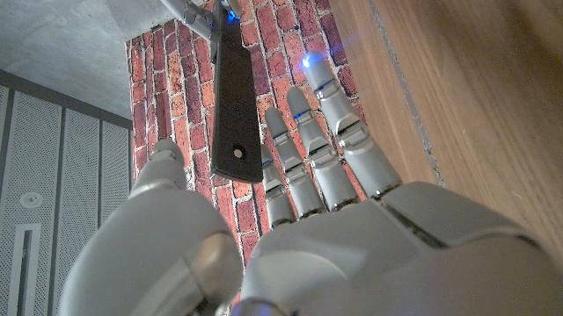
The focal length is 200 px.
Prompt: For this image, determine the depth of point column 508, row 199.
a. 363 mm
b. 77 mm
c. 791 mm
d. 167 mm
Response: d

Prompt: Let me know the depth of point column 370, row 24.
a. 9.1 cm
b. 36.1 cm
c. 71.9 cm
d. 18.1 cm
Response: b

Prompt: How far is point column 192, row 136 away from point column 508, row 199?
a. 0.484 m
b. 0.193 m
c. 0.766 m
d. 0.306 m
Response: c

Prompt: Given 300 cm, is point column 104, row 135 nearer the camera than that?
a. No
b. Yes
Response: b

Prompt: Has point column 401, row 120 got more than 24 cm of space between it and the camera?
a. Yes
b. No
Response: a

